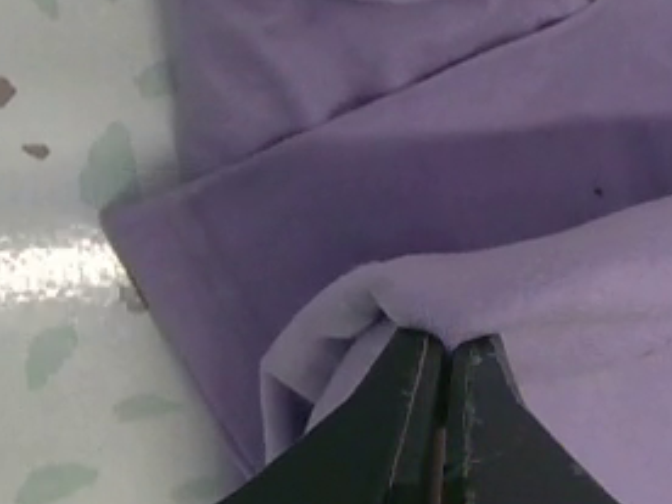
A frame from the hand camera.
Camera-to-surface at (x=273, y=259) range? 23.2 cm.
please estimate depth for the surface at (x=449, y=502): 8.1 cm.
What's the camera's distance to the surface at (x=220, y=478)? 25.4 cm.
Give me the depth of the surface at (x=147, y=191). 22.0 cm.
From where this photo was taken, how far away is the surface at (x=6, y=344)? 21.8 cm.
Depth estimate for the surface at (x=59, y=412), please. 22.8 cm.
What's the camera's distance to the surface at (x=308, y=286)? 23.7 cm.
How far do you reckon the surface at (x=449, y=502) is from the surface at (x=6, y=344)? 15.8 cm.
